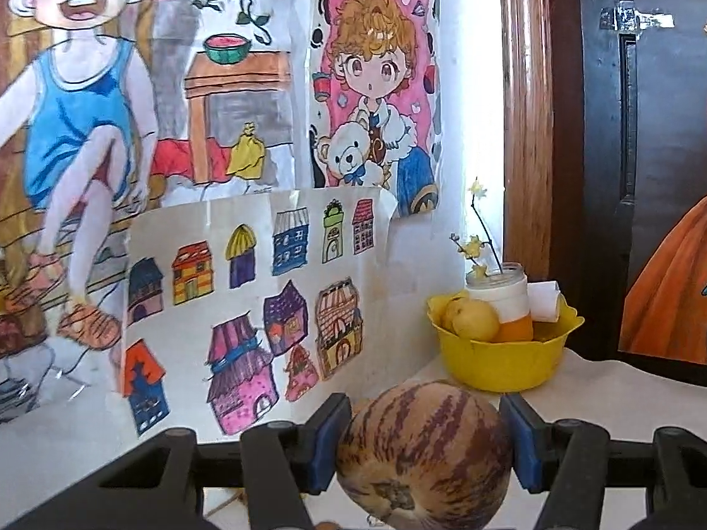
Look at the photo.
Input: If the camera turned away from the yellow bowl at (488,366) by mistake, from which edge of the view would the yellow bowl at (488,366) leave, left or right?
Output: right
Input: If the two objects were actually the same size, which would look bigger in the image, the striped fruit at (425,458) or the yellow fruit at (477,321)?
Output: the striped fruit
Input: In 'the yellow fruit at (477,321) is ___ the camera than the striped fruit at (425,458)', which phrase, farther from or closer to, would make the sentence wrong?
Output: closer to
